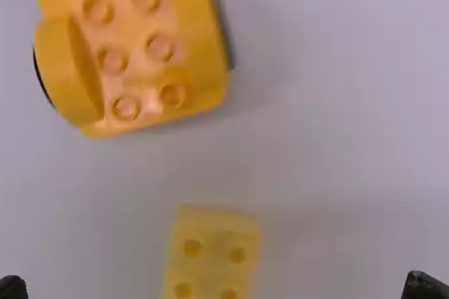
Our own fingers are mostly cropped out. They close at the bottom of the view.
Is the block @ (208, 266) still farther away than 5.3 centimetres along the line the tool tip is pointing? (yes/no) no
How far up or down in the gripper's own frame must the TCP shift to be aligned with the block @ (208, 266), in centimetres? 2.8 down
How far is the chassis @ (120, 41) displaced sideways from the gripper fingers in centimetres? 3.0 to the left
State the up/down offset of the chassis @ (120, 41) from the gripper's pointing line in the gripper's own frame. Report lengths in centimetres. 5.1 up
